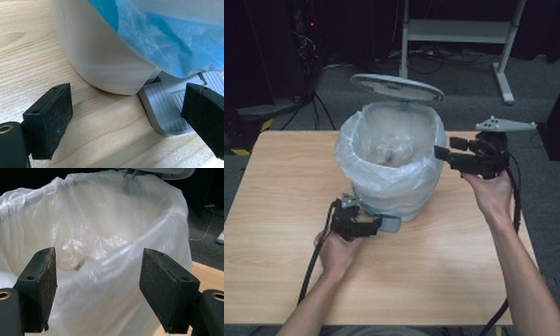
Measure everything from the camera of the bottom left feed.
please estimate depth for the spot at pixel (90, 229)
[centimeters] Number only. 30.6
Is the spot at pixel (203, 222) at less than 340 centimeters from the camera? Yes.
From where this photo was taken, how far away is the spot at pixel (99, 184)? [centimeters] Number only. 27.7
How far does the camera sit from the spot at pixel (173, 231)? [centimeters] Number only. 16.4
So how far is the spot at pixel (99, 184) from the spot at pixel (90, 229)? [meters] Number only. 0.071
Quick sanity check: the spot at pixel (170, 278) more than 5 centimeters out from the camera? Yes.
